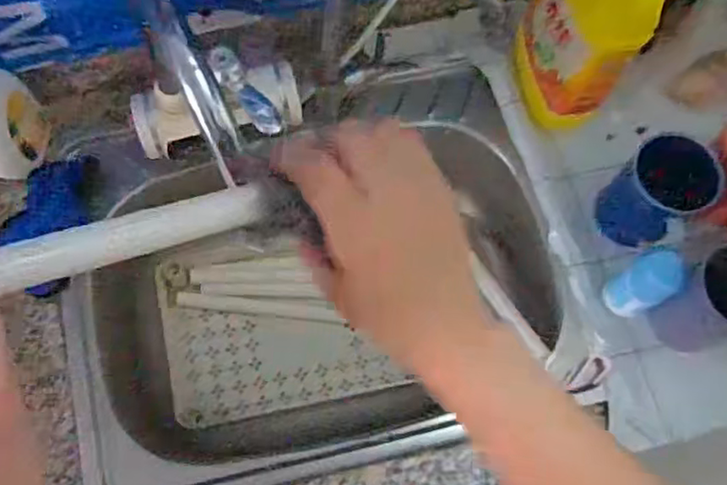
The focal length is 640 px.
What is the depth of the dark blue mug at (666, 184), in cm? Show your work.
Edge pixels: (597, 227), (711, 151)
True size ≈ 13.6 cm
Apparent size = √((711 − 597)² + (227 − 151)²) = 137 px
Depth = focal length × true size ÷ apparent size = 640 × 13.6 ÷ 137 = 63.5 cm
